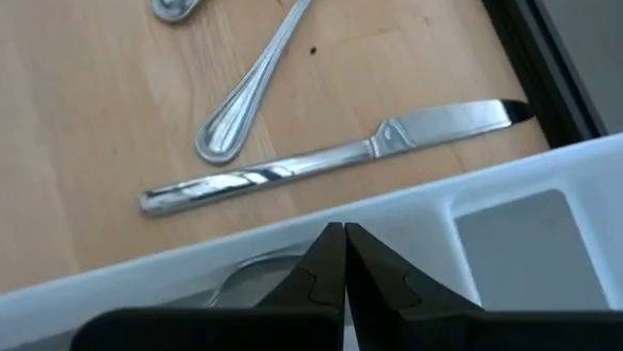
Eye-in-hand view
Q: Estimate the distance between the camera and the knife seen at <328, 161>.
A: 0.169 m
Q: Depth reading at the spot at <540, 146>?
A: 0.201 m
Q: Has the spot at <412, 307> got more than 0.1 m of space between it and the camera? Answer yes or no.
A: no
Q: Depth to the spot at <257, 34>, please.
A: 0.178 m
